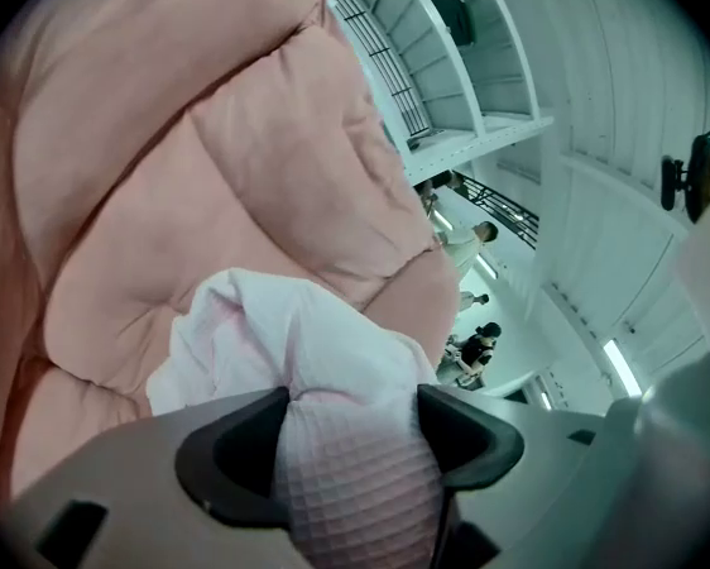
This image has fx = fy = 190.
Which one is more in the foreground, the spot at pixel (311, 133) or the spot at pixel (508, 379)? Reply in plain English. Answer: The closer one is the spot at pixel (311, 133).
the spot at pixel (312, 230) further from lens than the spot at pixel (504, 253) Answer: nope
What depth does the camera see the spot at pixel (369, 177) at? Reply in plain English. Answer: The camera is 20.5 cm from the spot at pixel (369, 177).
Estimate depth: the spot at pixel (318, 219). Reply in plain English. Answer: That's 19.9 cm.
